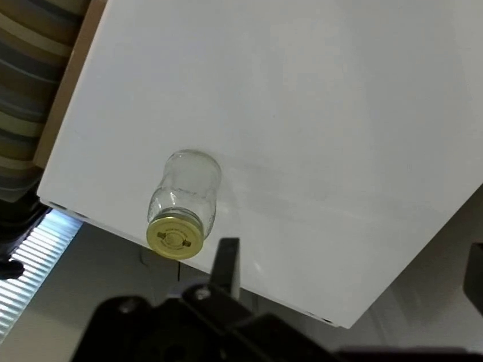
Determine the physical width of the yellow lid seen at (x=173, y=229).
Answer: 64 millimeters.
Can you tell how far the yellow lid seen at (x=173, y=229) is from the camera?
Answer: 478 millimeters.
